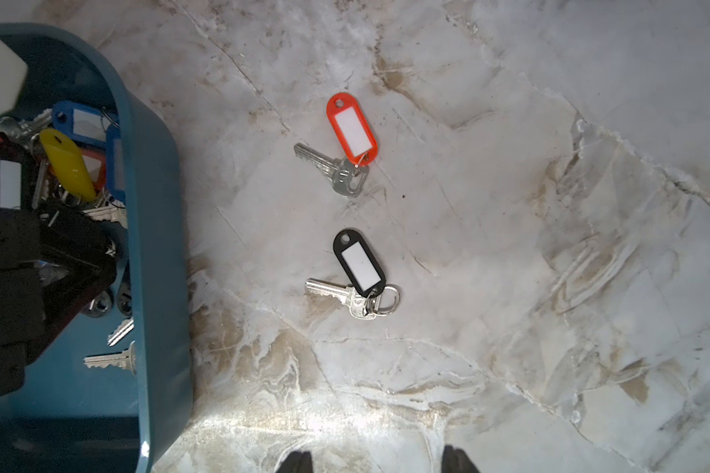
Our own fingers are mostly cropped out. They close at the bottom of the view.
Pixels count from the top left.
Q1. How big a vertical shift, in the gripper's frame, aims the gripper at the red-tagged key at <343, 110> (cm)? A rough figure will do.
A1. 8 cm up

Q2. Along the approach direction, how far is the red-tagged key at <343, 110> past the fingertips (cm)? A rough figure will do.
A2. approx. 19 cm

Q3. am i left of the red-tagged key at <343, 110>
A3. no

